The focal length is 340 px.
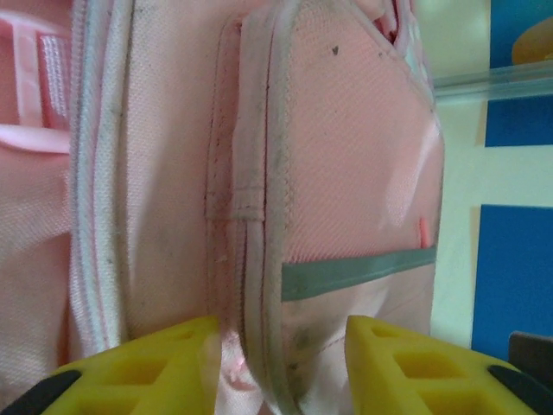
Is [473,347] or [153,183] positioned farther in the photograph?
[473,347]

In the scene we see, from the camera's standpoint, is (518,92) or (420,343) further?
(518,92)

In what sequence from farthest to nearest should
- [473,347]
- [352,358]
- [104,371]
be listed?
[473,347], [352,358], [104,371]

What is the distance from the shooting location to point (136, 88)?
7.5 centimetres

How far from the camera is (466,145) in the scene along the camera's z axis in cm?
63.5

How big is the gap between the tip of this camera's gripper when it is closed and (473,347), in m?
0.575

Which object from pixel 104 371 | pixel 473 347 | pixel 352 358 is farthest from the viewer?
pixel 473 347

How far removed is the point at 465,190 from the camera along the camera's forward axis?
2.010ft

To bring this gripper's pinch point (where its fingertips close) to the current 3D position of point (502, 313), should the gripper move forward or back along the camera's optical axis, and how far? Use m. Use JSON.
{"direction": "forward", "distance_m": 0.439}

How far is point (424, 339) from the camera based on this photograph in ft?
0.246

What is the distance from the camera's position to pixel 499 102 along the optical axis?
629 mm

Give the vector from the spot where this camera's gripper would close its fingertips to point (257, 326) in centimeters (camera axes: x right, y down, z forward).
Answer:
(-0.6, -0.6, -1.0)

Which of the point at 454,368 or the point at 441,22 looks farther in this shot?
the point at 441,22

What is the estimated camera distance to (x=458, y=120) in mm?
656

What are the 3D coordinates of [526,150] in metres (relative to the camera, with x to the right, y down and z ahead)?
(0.434, -0.099, 0.585)

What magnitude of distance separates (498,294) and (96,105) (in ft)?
2.088

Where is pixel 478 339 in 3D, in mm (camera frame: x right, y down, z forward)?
(322, 211, 538)

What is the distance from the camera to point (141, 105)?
0.076 metres

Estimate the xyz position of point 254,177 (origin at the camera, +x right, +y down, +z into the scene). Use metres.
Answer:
(-0.006, -0.007, 0.084)

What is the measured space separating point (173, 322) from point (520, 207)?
64.5 cm

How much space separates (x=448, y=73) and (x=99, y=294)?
2.384 ft

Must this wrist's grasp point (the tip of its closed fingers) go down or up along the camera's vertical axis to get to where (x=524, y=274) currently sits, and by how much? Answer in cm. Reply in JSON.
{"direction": "down", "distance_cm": 7.2}

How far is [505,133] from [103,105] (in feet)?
2.330

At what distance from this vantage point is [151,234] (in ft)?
0.268

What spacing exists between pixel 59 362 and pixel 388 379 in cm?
8.3

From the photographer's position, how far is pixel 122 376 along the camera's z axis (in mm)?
68

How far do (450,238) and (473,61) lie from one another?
0.319 metres
